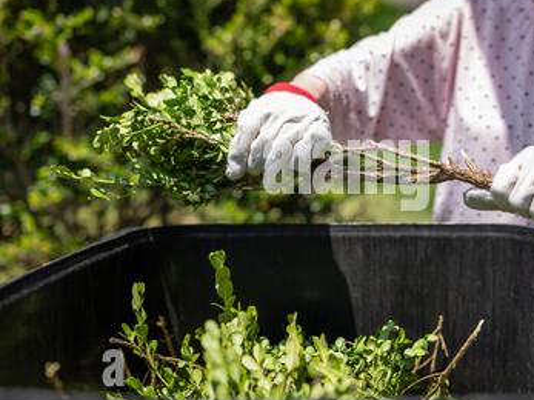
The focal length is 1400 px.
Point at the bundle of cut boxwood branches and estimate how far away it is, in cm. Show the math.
Position in the image: (282, 362)
Edge pixels: (113, 340), (454, 368)
Size in the image = √((454 - 113)² + (368 - 340)²) = 342 px
Real size ≈ 35.5 cm
Depth = focal length × real size / size in the image = 1400 × 35.5 / 342 = 145.3 cm
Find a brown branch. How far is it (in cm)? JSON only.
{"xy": [454, 362], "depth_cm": 148.7}
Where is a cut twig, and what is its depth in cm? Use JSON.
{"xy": [485, 179], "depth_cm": 160.6}
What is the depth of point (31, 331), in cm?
135.3
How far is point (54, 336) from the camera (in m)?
1.396
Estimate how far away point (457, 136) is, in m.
1.991
